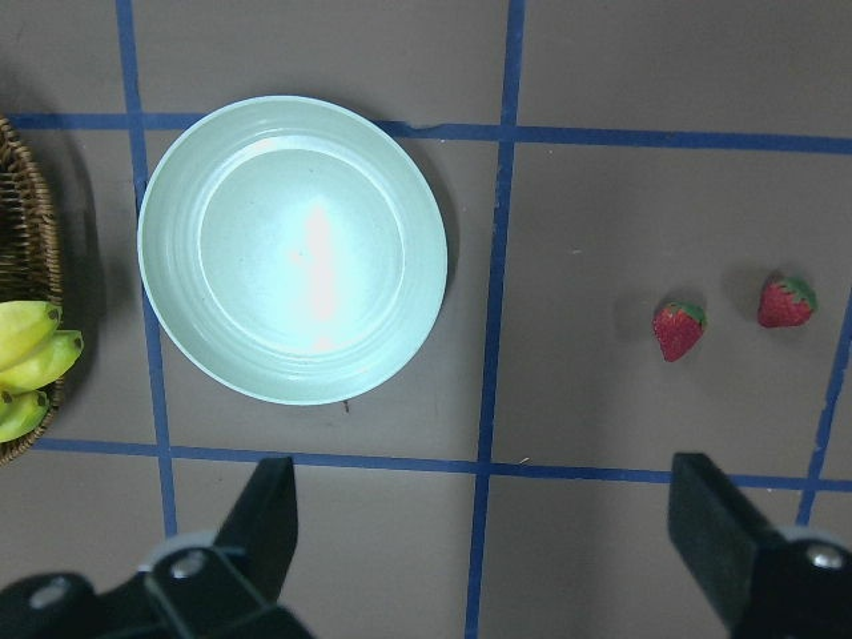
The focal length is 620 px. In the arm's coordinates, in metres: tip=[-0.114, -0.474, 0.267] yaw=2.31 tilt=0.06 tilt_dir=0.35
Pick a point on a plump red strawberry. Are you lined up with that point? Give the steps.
Plump red strawberry: pixel (679, 322)
Going straight down, the gripper lands at: (471, 272)
Gap right in the image ≈ 0.132 m
Gap up in the image ≈ -0.028 m
Image right, in the arm's axes = (cos(yaw), sin(yaw)) = (cos(2.31), sin(2.31)) = (-0.674, 0.739)
Image up, in the arm's axes = (-sin(yaw), cos(yaw)) = (-0.739, -0.674)
Move = gap right · image right + gap up · image up = 0.132 · (-0.674, 0.739) + (-0.028) · (-0.739, -0.674) = (-0.068, 0.116) m
Target = tip + move = (-0.114, -0.474) + (-0.068, 0.116) = (-0.182, -0.358) m
Length of the move = √((-0.068)² + 0.116²) = 0.134 m
Lined up (within 0.02 m)? 0.134 ≥ 0.02, so no
